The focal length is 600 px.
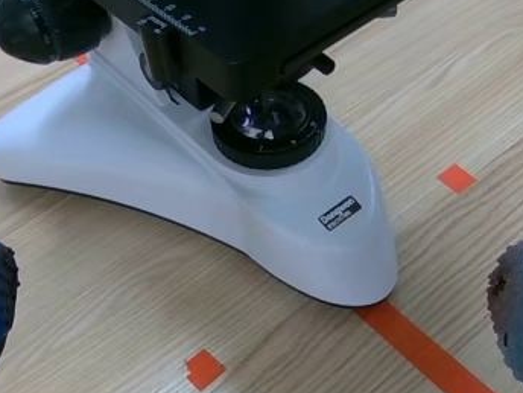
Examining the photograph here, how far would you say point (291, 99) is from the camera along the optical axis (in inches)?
13.45

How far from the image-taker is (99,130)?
379 millimetres

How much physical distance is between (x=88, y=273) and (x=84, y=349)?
55 mm

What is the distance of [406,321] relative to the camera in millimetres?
346

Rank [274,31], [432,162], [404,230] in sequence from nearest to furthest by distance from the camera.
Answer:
[274,31] < [404,230] < [432,162]

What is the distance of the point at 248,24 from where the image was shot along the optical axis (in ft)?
0.738

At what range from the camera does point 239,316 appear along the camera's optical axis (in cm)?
35.2

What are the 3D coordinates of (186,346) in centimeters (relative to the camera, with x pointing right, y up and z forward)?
(-4.4, -8.7, 34.1)

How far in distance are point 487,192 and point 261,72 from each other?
24.3 centimetres

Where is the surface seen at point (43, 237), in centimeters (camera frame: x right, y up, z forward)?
(-14.9, -2.8, 39.8)

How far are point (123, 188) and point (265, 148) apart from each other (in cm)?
10.5

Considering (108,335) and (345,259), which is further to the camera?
(108,335)

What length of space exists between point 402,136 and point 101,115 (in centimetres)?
21.2

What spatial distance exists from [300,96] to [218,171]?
0.061 metres

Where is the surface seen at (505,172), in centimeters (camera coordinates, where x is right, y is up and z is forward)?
(16.1, 1.4, 41.8)

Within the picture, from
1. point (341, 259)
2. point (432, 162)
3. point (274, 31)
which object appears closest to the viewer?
point (274, 31)

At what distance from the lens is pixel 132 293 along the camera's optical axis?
0.366 m

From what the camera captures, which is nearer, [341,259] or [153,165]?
[341,259]

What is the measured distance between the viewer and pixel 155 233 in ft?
1.301

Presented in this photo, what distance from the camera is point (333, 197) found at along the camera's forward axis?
333 millimetres

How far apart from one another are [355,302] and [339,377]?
0.139 feet

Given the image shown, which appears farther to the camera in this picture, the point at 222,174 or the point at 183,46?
the point at 222,174

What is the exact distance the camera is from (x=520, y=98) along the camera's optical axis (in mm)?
465
